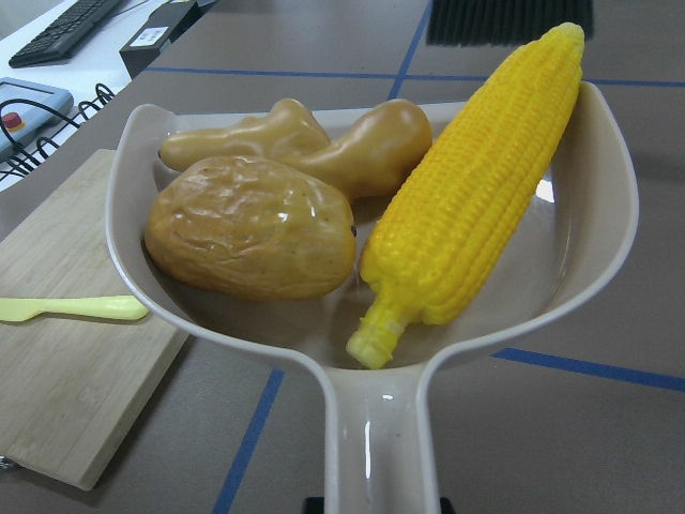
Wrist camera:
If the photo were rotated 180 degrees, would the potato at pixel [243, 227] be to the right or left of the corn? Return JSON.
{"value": "right"}
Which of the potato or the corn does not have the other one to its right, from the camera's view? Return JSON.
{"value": "the corn"}
